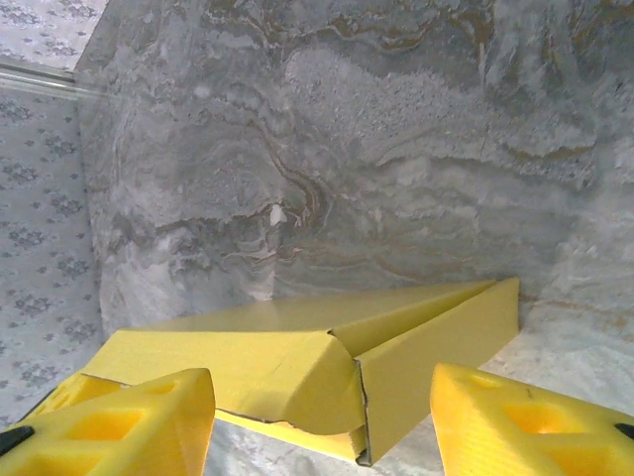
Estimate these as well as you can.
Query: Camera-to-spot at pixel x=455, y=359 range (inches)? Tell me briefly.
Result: It's 5.8 inches away.
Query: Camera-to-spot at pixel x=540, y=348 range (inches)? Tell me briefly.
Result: It's 7.6 inches away.
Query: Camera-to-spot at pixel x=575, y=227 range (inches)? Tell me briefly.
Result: It's 7.1 inches away.
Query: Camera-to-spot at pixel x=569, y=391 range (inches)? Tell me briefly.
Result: It's 7.3 inches away.
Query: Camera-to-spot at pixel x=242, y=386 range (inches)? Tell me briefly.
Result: It's 4.5 inches away.
